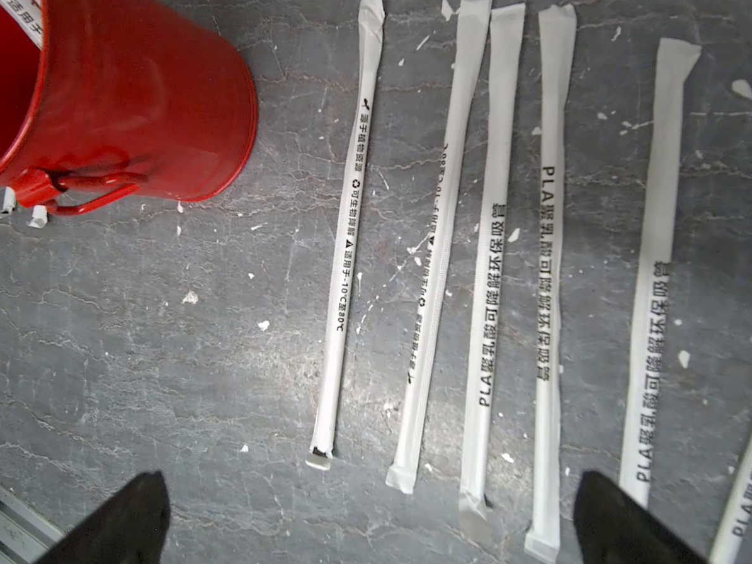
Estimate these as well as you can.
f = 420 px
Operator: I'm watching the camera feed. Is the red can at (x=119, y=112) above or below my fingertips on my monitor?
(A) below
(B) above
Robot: (B)
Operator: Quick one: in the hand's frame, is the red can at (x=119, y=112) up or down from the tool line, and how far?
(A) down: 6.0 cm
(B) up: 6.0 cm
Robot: (B)
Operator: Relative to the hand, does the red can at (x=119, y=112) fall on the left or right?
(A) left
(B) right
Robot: (A)
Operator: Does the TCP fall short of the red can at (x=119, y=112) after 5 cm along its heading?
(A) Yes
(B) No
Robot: (A)
